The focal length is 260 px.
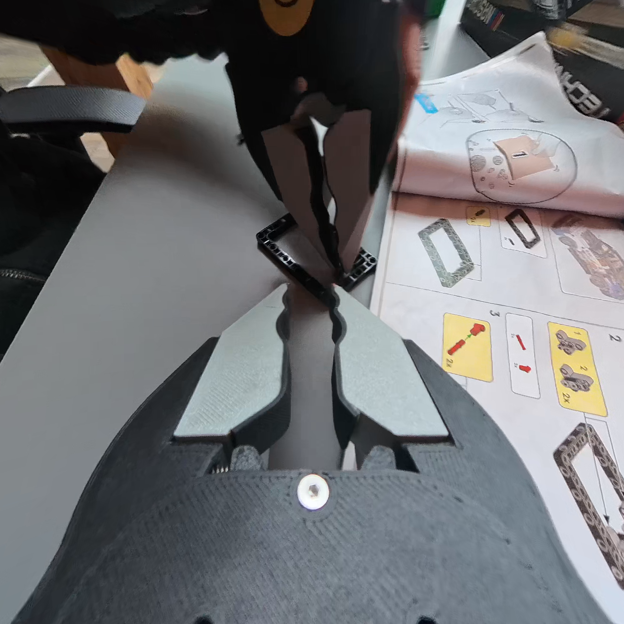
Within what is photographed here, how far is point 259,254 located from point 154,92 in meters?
0.311

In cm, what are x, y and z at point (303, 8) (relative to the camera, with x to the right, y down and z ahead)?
(-0.4, -12.6, 10.9)

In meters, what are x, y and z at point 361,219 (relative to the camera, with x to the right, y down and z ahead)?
(0.031, -0.057, 0.162)

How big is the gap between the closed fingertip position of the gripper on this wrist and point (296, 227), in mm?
98

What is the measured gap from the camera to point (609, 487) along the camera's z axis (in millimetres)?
137

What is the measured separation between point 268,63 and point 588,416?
0.843 feet

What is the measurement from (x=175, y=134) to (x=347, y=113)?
260mm

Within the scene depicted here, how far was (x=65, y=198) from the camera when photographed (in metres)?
0.268

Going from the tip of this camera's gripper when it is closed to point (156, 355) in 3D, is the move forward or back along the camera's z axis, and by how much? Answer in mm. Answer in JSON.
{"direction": "forward", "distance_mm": 27}

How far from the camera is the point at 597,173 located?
20.1 centimetres

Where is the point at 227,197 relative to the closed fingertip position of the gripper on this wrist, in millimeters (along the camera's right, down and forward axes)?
(-79, -94, 95)

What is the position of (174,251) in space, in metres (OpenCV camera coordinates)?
(-0.116, -0.051, 0.220)

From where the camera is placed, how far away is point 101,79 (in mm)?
730

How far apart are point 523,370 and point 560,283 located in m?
0.081

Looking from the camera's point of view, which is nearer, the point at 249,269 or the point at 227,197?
the point at 249,269

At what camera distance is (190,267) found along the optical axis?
212mm

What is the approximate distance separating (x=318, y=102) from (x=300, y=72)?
0.061 feet

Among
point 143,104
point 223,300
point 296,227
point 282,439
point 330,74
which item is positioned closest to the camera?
point 330,74

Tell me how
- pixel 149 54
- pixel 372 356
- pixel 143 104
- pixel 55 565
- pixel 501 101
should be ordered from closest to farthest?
pixel 55 565
pixel 372 356
pixel 149 54
pixel 501 101
pixel 143 104

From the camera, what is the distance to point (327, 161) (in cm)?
14.6

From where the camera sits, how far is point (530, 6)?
0.300 meters

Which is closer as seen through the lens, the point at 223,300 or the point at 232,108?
the point at 223,300

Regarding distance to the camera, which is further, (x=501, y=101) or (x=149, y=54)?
(x=501, y=101)

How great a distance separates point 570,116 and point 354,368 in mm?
350

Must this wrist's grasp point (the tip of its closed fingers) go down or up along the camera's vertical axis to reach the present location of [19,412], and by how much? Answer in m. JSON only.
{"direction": "down", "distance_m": 0.077}

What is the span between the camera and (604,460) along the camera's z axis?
0.142 meters

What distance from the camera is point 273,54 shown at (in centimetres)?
12.2
